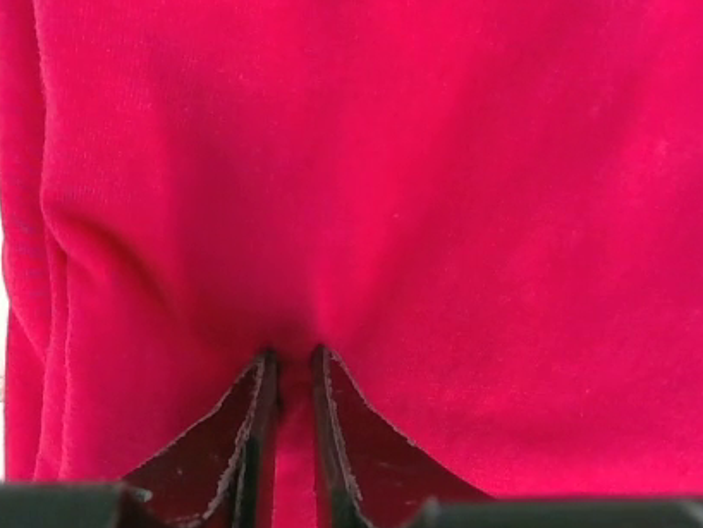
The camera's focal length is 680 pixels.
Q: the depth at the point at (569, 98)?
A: ~141 millimeters
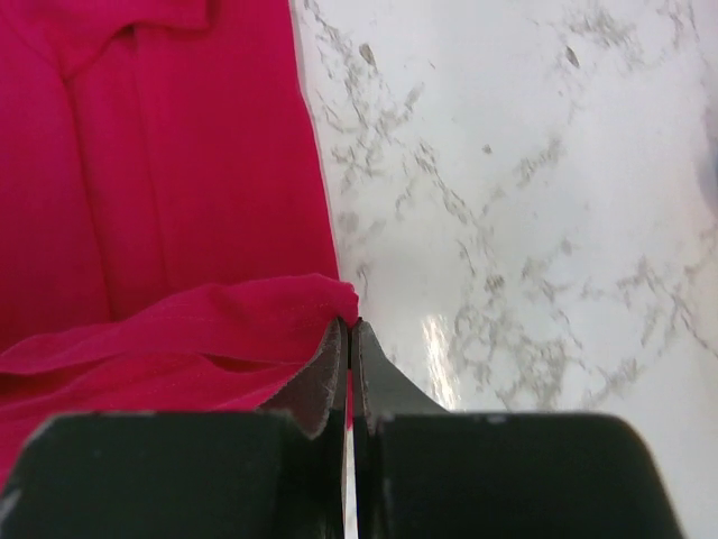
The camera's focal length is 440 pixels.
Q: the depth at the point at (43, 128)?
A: ~258 millimeters
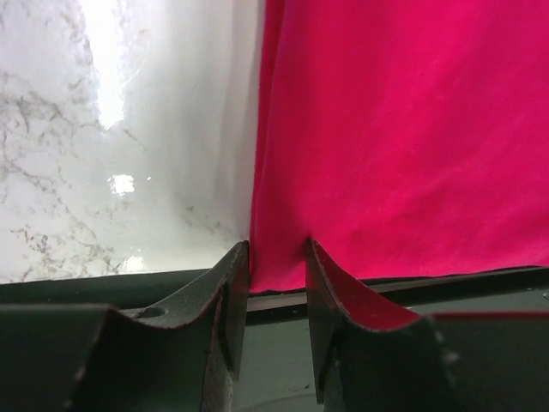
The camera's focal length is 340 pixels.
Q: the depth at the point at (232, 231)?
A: ~152 millimeters
